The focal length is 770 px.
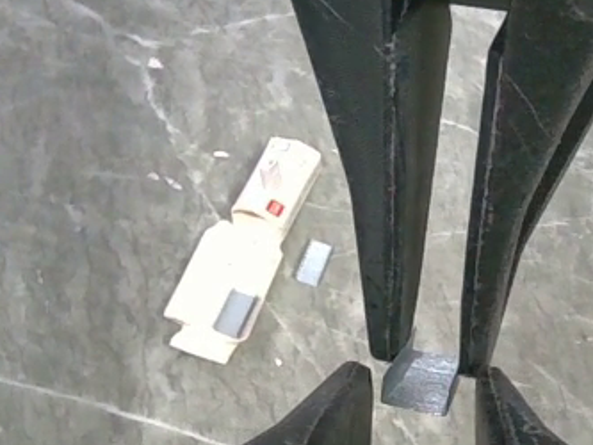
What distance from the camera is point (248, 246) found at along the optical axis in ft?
1.387

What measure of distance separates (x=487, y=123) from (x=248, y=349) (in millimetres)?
300

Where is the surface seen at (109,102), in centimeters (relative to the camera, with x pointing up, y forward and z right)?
(6.8, 47.8, -10.3)

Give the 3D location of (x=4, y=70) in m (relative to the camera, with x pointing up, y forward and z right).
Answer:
(0.085, 0.487, -0.162)

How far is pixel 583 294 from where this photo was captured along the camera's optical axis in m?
0.418

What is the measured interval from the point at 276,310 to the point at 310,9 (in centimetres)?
30.7

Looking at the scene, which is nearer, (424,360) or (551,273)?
(424,360)

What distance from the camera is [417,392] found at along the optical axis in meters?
0.145

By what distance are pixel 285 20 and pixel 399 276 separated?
1.308 ft

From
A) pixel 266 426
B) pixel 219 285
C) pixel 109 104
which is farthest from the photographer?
pixel 109 104

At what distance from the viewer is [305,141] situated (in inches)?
18.37

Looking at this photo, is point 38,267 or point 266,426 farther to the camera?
point 38,267

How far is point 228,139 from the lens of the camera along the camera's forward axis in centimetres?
46.7

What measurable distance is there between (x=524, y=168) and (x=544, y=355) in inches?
12.21

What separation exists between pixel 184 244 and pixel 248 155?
2.60 inches

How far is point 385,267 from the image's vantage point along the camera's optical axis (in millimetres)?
136

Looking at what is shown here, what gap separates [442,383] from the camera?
0.146 metres

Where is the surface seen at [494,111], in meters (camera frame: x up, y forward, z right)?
(0.017, 0.115, 0.030)

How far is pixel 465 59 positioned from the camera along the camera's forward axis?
0.500 meters

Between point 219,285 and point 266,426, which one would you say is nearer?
point 266,426

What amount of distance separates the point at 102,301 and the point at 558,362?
241mm

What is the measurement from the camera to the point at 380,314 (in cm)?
14.3

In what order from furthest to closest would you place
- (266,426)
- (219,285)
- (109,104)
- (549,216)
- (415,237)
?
(109,104) → (549,216) → (219,285) → (266,426) → (415,237)
